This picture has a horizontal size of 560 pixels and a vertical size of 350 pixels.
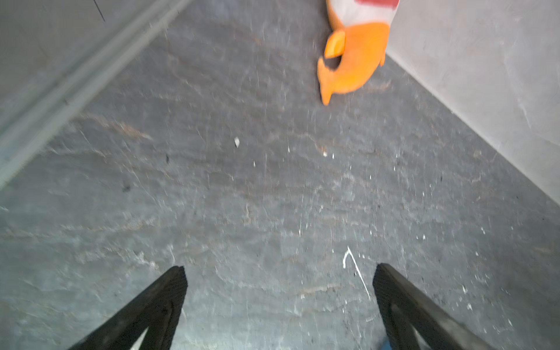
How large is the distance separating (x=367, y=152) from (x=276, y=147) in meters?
0.16

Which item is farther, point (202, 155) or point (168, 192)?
point (202, 155)

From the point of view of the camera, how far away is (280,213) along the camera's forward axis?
248 mm

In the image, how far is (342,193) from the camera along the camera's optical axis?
287mm

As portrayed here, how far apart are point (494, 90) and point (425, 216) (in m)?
0.30

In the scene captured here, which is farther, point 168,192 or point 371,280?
point 371,280

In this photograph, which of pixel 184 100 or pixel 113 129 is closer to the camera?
pixel 113 129

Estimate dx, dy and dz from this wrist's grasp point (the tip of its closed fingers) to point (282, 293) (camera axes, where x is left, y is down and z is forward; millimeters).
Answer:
(-4, 86, 131)

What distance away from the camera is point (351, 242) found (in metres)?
0.27

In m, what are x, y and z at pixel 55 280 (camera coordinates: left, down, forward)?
(0.191, 0.091, 0.167)

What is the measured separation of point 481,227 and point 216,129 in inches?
20.28

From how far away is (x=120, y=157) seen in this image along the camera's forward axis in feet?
0.67

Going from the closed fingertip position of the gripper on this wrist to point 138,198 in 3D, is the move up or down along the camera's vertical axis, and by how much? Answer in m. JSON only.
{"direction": "up", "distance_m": 0.020}

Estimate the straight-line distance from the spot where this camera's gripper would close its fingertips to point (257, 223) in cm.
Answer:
14.3

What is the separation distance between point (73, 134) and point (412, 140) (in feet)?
1.60

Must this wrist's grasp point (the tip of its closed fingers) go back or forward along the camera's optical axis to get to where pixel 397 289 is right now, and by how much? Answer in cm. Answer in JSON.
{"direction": "back", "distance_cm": 1.7}

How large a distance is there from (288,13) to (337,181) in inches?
10.97

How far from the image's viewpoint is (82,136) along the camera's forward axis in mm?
197

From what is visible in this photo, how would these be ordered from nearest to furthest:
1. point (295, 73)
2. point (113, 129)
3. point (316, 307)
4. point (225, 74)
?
point (113, 129)
point (316, 307)
point (225, 74)
point (295, 73)

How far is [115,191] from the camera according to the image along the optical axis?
0.20m

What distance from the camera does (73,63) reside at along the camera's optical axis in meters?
0.21

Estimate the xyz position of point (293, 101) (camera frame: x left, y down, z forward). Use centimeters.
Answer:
(-2.2, -9.3, 29.5)

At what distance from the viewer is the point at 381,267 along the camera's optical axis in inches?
3.66

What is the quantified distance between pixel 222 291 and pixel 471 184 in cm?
50.5

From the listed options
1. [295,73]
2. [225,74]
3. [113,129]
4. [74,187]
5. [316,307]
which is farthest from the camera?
[295,73]

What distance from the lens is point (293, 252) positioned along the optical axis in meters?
0.24

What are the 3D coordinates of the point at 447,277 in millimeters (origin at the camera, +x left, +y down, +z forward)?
(-276, 168, 319)
